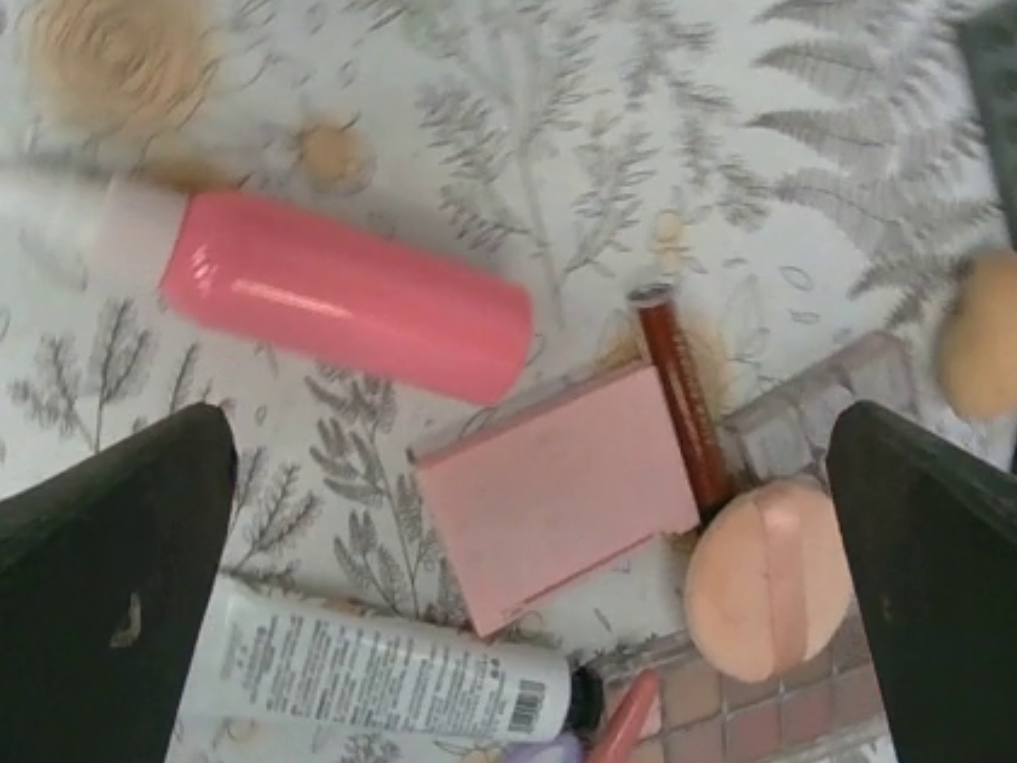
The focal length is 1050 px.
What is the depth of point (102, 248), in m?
0.247
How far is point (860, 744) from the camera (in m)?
0.356
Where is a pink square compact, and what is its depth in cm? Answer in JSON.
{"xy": [558, 490], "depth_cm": 28.9}
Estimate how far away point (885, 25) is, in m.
0.327
